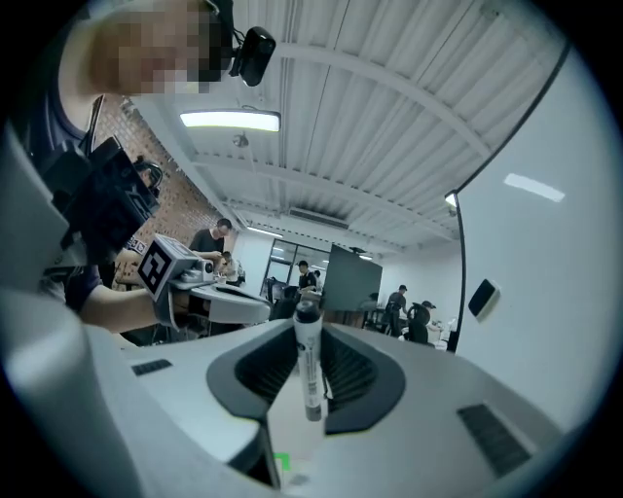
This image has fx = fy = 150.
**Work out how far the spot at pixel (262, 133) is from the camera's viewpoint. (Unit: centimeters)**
About 164.2 cm

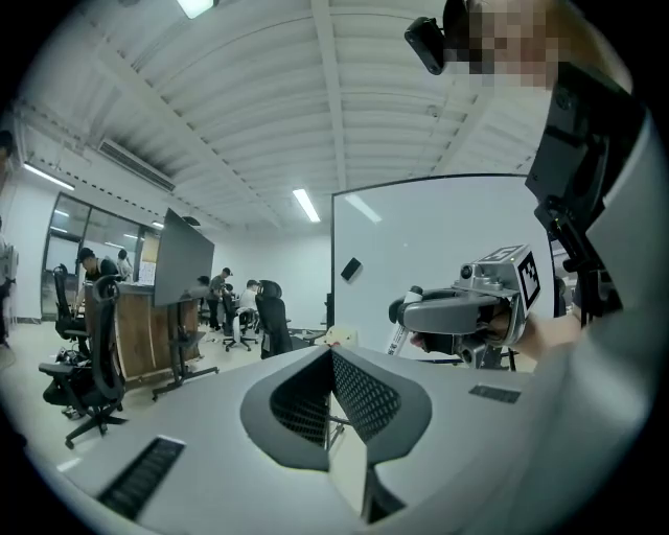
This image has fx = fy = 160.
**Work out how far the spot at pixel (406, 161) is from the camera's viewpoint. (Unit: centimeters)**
About 197.3 cm

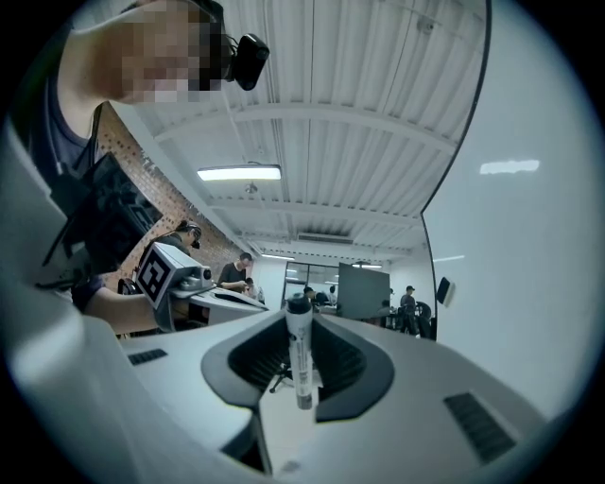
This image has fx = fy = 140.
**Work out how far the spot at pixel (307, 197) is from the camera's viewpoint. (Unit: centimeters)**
About 256.9 cm

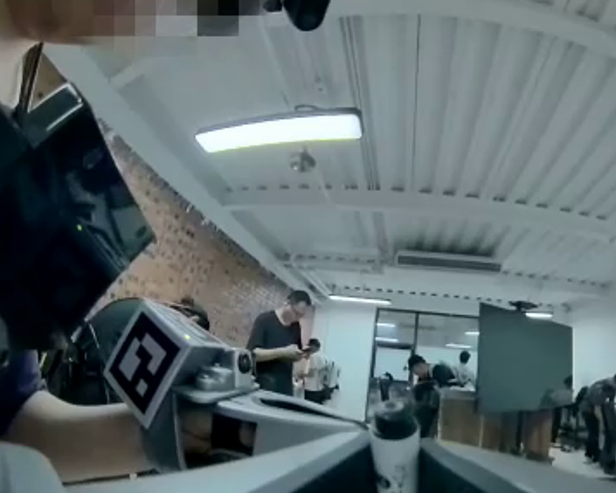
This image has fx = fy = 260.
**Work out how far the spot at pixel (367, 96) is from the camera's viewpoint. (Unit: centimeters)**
About 176.2 cm

